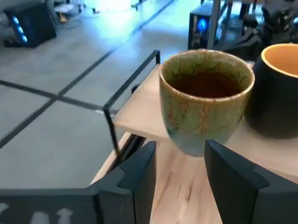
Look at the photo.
Pixel (x=161, y=178) has a depth from the camera of 1.3ft.
The Euclidean distance from pixel (x=14, y=70) to pixel (x=69, y=10) measures 5.1ft.
Relative to the camera, pixel (x=129, y=138) sits at a depth of 1.5ft.
The camera depth at pixel (x=69, y=10) is 11.1ft.
From where the picture was taken, pixel (x=27, y=41) is about 9.0ft away.
The distance of pixel (x=267, y=174) from pixel (x=129, y=138) is about 1.3ft.
